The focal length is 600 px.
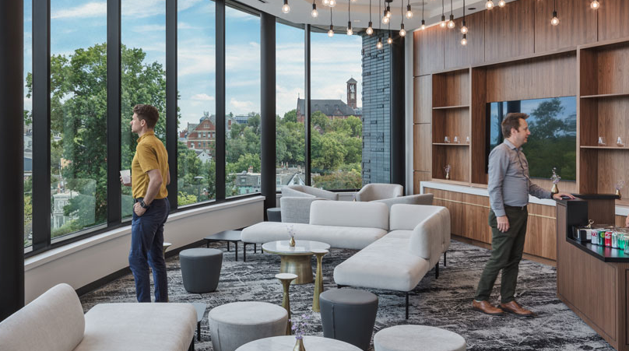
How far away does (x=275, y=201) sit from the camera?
1028 cm

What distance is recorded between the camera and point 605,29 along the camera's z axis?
7236mm

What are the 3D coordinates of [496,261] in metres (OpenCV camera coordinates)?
(1.56, 0.75, 5.25)

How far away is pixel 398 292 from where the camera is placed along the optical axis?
6078 mm

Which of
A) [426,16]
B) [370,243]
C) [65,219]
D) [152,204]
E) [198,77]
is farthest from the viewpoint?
[426,16]

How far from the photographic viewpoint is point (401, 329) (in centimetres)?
357

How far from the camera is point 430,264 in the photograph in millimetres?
5840

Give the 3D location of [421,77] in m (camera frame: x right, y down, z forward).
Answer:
(1.87, -1.72, 10.72)

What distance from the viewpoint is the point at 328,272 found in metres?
7.17

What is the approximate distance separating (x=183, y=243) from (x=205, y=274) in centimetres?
225

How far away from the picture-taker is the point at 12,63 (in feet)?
13.5

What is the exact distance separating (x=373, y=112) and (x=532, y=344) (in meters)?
7.24

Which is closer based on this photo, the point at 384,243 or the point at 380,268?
the point at 380,268

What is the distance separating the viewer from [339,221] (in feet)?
25.6

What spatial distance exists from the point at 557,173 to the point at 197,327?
5.67m

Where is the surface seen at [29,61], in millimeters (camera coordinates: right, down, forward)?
(-2538, -1011, 5314)

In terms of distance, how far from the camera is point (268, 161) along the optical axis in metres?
10.0

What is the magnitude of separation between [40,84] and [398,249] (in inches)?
146

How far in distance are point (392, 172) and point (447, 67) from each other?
2.21 meters

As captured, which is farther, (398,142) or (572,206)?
(398,142)

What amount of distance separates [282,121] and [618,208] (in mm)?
5444

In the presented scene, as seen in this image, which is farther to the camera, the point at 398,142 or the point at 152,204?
the point at 398,142

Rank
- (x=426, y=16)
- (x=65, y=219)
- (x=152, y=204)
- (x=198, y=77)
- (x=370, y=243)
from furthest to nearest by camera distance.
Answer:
(x=426, y=16) > (x=198, y=77) > (x=370, y=243) > (x=65, y=219) > (x=152, y=204)
